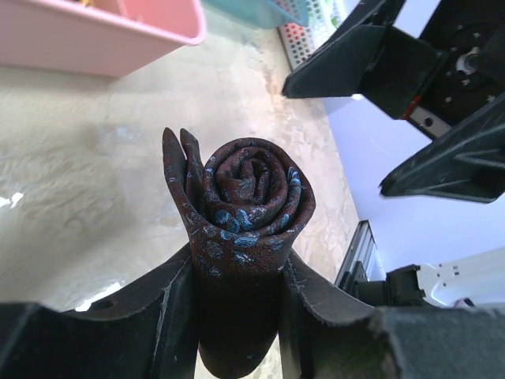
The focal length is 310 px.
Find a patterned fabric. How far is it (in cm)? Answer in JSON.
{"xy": [246, 204], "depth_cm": 10.6}
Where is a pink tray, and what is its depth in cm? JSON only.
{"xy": [53, 35], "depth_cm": 16.4}
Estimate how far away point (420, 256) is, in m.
0.845
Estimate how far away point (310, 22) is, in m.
0.571
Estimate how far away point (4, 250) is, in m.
0.170
